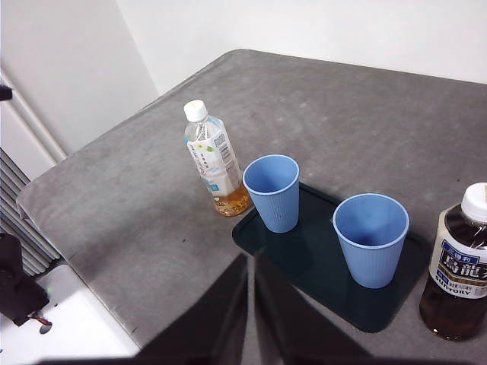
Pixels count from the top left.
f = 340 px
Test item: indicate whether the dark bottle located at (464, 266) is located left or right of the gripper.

right

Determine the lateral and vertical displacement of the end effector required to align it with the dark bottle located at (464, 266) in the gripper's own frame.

0.189 meters to the right, 0.108 meters down

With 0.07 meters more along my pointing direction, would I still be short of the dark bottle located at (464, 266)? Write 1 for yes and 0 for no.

1

